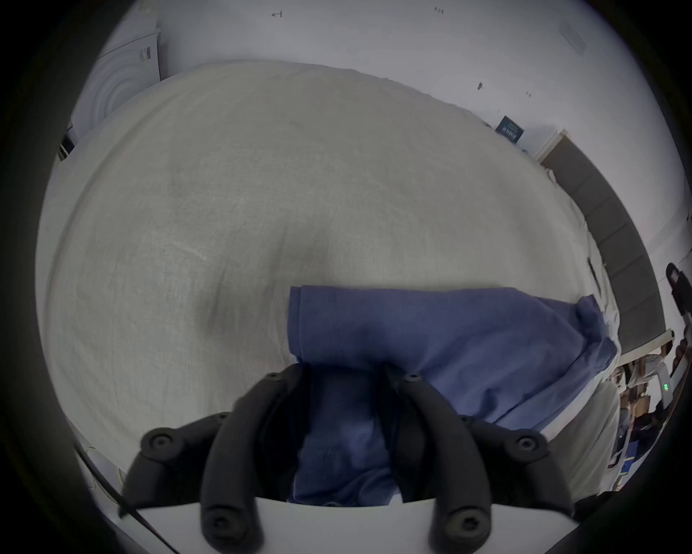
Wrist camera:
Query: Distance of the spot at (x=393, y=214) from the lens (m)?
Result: Roughly 0.176 m.
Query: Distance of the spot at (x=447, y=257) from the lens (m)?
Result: Roughly 0.173 m.
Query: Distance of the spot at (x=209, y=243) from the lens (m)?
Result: Roughly 0.125 m.
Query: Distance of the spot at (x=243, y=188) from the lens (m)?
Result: Roughly 0.152 m.
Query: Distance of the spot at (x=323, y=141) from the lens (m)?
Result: Roughly 0.202 m.
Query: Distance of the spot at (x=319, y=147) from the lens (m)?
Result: Roughly 0.197 m.
